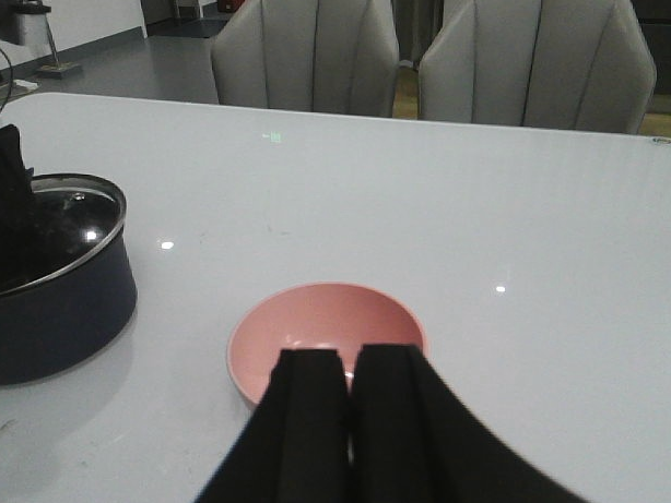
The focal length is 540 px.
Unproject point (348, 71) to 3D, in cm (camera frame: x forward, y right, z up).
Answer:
(132.6, 3.1, 44.6)

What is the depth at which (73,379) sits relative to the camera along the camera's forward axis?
423mm

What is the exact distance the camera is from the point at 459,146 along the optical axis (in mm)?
798

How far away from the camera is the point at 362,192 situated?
0.68 m

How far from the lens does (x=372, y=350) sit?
108 millimetres

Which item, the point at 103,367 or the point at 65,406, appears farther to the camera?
the point at 103,367

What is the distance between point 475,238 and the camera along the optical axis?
22.92 inches

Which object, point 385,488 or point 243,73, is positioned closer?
point 385,488

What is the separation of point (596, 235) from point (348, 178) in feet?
1.01

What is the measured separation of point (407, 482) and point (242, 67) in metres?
1.39

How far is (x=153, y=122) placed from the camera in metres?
0.91

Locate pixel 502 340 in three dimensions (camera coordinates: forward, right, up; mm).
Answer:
(448, 138, -74)

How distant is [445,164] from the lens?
0.75 metres

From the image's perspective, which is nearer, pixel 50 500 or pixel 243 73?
pixel 50 500

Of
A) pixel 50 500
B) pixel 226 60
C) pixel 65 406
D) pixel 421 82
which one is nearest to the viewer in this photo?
pixel 50 500

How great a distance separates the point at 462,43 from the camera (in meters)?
1.19

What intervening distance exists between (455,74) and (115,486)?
1.08 metres

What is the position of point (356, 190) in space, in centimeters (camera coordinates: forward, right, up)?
(68.7, 2.7, 7.8)

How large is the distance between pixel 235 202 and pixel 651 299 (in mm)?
457

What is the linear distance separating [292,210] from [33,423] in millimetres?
350

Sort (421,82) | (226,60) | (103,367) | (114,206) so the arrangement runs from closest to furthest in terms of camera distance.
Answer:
(103,367), (114,206), (421,82), (226,60)

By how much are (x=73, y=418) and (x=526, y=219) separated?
48.6 cm

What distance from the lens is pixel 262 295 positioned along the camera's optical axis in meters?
0.51
